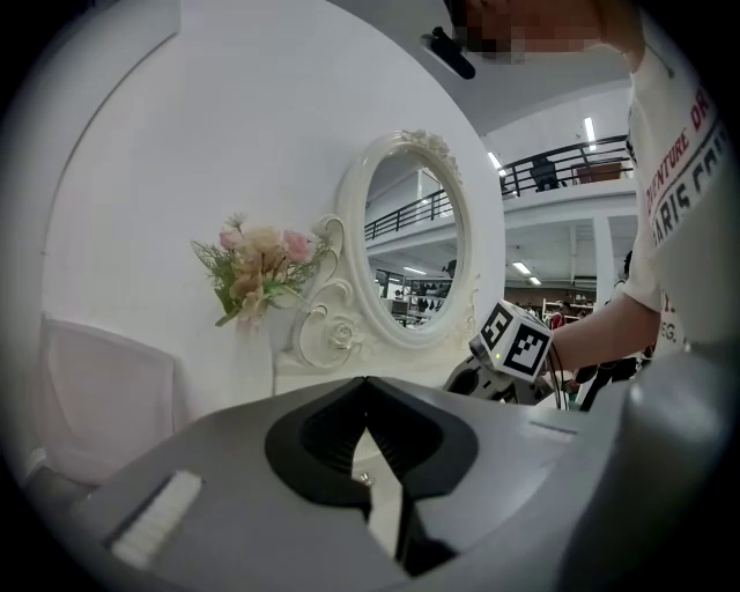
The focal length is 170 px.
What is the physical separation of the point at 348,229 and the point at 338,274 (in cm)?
9.5

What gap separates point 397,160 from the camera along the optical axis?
1.459 ft

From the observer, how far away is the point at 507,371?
0.15 metres

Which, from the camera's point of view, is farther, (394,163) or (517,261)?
(517,261)

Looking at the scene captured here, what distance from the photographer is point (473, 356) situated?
0.24 m

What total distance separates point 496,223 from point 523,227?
2309 millimetres

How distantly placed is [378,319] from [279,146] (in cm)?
46.4

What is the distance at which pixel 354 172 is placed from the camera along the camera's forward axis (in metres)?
0.35

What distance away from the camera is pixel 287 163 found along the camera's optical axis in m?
0.32

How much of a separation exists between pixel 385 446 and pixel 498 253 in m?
1.09

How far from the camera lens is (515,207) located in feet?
7.01

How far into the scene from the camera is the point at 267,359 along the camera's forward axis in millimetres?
256

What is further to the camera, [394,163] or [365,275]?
[394,163]

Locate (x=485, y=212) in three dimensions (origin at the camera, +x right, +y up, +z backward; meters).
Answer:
(0.581, 0.399, -0.721)

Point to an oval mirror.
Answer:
(409, 243)

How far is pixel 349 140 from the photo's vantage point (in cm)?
37.9

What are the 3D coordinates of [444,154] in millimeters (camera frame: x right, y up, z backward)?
(272, 488, -489)

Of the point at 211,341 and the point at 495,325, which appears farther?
the point at 211,341
